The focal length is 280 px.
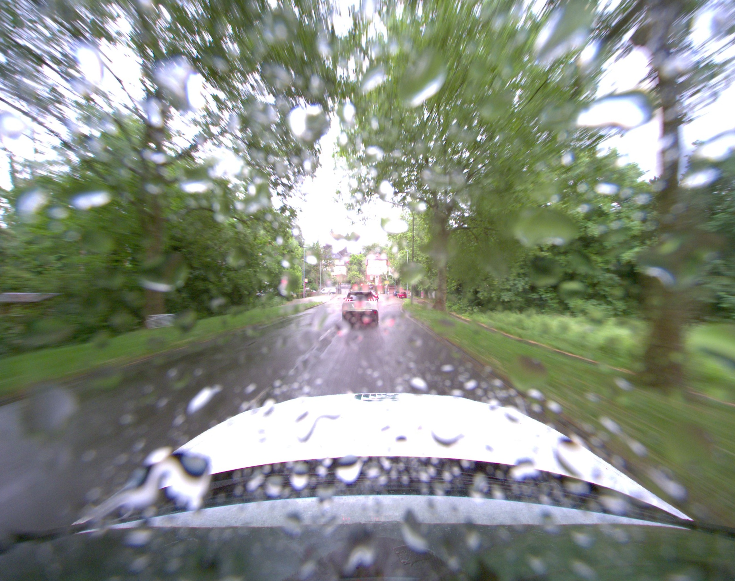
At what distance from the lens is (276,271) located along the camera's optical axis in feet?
97.8

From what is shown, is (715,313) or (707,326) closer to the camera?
(707,326)

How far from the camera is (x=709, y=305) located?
1980cm

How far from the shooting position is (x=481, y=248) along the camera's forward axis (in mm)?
19349

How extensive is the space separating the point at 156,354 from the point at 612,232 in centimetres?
2954

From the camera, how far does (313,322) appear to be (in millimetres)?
12990

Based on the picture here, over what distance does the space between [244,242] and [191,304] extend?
7609 millimetres

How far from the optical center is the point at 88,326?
1377 cm

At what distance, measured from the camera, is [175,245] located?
19.9 meters

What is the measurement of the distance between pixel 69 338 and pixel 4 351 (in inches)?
100.0

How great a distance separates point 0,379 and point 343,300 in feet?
32.1

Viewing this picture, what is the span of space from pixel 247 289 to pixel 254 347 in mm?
17660

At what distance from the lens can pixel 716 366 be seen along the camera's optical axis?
8365mm

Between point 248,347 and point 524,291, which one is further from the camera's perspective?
point 524,291

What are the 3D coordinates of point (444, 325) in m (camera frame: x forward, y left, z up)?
(9.35, -2.44, -1.22)

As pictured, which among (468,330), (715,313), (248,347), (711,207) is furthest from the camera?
(711,207)

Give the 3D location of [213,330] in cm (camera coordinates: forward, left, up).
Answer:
(1001, 580, -151)

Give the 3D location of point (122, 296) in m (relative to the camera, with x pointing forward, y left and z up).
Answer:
(15.99, 14.56, -0.44)

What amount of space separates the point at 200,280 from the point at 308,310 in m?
8.23

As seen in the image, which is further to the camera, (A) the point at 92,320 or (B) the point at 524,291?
(B) the point at 524,291

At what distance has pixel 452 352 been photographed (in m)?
6.78

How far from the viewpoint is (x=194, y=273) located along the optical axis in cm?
1939

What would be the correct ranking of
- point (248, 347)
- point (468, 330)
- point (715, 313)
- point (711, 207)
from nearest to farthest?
point (248, 347) → point (468, 330) → point (715, 313) → point (711, 207)
